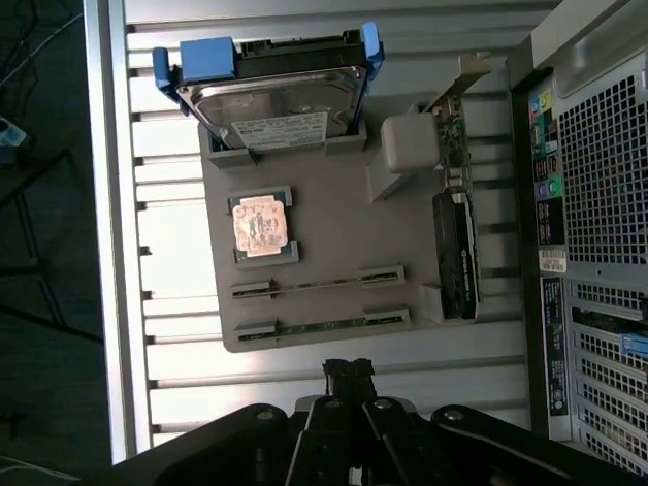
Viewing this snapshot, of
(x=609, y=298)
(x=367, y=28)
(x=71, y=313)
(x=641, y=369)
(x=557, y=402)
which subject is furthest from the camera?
(x=71, y=313)

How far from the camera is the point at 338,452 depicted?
0.08m

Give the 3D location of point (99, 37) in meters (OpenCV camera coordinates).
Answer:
(-0.201, -0.184, 0.361)

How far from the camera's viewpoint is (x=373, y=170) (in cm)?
33.2

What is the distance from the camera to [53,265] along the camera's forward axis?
118.7 cm

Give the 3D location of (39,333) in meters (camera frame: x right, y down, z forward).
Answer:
(-0.846, 0.270, 1.193)

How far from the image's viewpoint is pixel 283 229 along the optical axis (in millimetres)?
339

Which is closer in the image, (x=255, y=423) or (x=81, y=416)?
(x=255, y=423)

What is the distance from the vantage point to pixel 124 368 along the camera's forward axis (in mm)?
360

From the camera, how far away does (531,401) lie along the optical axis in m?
0.34

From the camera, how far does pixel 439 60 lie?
1.197ft

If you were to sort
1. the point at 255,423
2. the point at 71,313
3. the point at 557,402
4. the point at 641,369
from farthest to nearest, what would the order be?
the point at 71,313, the point at 557,402, the point at 641,369, the point at 255,423

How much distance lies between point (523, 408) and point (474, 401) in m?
0.04

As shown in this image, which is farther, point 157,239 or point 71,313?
point 71,313

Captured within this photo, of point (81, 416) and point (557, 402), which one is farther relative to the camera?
point (81, 416)

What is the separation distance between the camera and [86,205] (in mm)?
1186

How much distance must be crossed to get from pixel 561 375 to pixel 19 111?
1.50m

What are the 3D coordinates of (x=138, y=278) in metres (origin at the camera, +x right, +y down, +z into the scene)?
(-0.165, 0.031, 0.360)

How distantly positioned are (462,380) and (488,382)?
2.3 centimetres

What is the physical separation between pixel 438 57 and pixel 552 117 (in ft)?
0.38

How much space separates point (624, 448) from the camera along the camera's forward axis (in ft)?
0.93

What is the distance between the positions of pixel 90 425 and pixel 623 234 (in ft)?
4.60

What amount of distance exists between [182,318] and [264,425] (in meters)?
0.29
